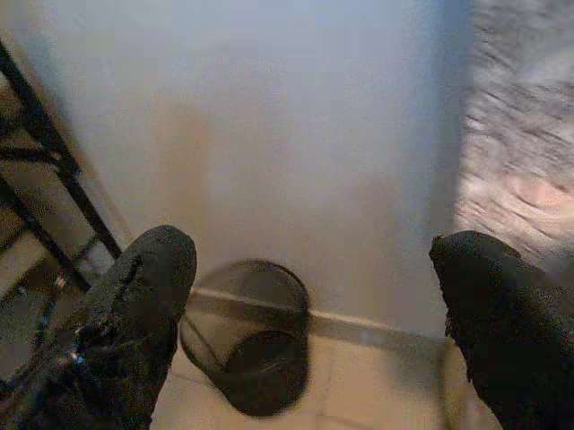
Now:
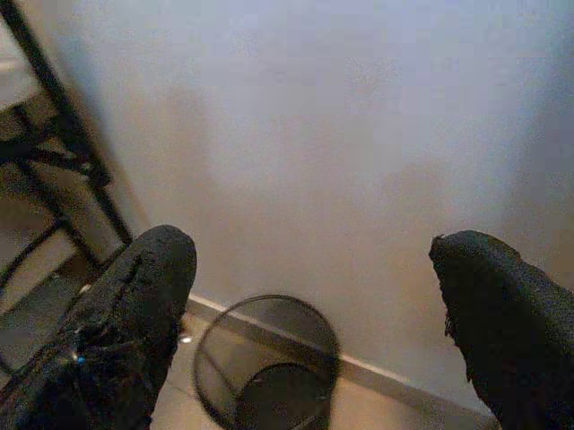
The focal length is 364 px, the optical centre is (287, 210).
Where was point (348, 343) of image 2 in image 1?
[319, 299]
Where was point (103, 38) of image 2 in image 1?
[70, 30]
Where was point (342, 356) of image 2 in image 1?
[313, 312]
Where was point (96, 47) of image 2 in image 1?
[62, 40]
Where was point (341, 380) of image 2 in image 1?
[316, 337]
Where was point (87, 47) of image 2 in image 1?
[53, 40]
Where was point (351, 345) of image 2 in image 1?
[321, 300]
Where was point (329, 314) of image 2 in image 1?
[299, 272]
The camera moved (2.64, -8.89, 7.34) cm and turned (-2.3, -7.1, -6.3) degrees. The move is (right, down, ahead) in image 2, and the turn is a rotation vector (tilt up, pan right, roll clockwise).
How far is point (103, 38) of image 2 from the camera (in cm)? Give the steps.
Same point in image 1: (70, 30)
Lens distortion: small
Without the rotation = (70, 30) rotated by (2.3, 7.1, 6.3) degrees = (144, 3)
Parallax in x = 144 - 103 = 41 px
Pixels from centre = 144 - 287 = -143 px
Depth = (focal length * move right - pixels from centre * move ahead) / parallax = (364 * 2.64 - (-143) * 7.34) / 41 = (960.96 - (-1049.62)) / 41 = 2010.58 / 41 = 49.0 cm
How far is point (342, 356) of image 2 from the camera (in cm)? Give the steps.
Same point in image 1: (313, 312)
Lens distortion: small
Without the rotation = (313, 312) rotated by (2.3, 7.1, 6.3) degrees = (348, 303)
Parallax in y = 303 - 356 = -53 px
Pixels from centre = 303 - 210 = 93 px
Depth = (focal length * move down - pixels from centre * move ahead) / parallax = (364 * (-8.89) - 93 * 7.34) / (-53) = (-3235.96 - 682.62) / (-53) = -3918.58 / (-53) = 73.9 cm
